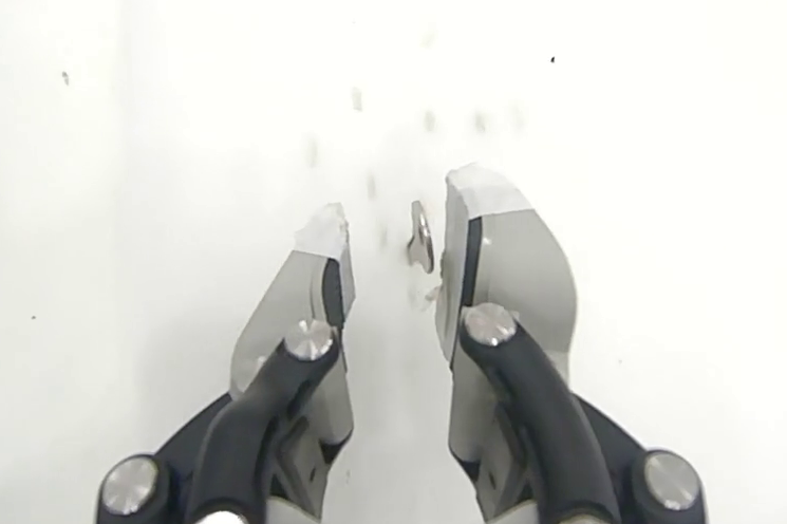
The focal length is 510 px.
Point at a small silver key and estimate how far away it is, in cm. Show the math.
Position in the image: (422, 241)
Endpoints: (420, 201), (420, 265)
Apparent size = 265 − 201 = 64 px
Real size ≈ 2.0 cm
Distance from the camera = focal length × real size ÷ apparent size = 510 × 2.0 ÷ 64 = 15.9 cm
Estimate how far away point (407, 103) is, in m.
0.164
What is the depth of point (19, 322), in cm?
14.4
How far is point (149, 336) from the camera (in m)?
0.145
